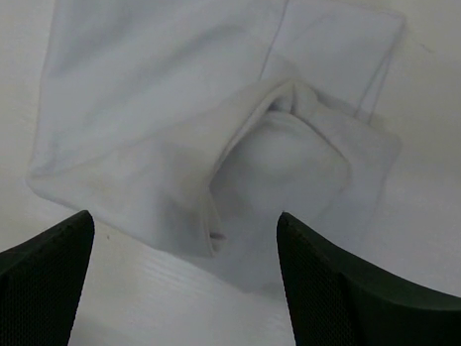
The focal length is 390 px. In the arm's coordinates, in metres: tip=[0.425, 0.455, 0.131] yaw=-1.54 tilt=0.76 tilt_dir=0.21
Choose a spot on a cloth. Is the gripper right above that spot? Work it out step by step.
Cloth: pixel (184, 129)
Spot straight below the gripper: (201, 197)
Offset right in the image: about -0.012 m
Offset up in the image: about 0.032 m
Image right, in the arm's axes = (cos(yaw), sin(yaw)) = (cos(-1.54), sin(-1.54)) = (0.031, -1.000)
Image up, in the arm's axes = (-sin(yaw), cos(yaw)) = (1.000, 0.031)
Move = offset right * image right + offset up * image up = -0.012 * (0.031, -1.000) + 0.032 * (1.000, 0.031) = (0.032, 0.013) m
Goal = tip + move = (0.425, 0.455) + (0.032, 0.013) = (0.457, 0.468) m
Distance to move = sqrt(0.032^2 + 0.013^2) = 0.035 m
Lined up (within 0.02 m)? 0.035 >= 0.02, so no
